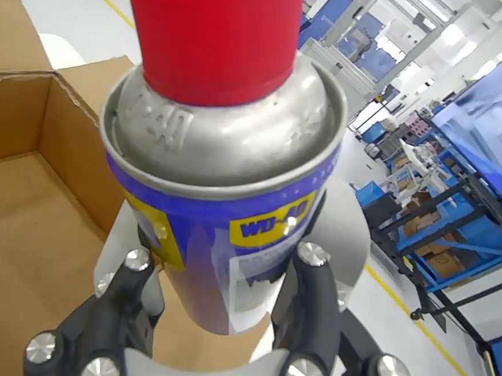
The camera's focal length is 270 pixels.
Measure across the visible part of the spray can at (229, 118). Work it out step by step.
Actual size ≈ 6.5 cm
Endpoints: (101, 118), (345, 118)
Size in the image = 345 - 101 = 244 px
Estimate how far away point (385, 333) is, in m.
1.805
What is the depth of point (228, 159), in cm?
6.0
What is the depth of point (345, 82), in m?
3.022
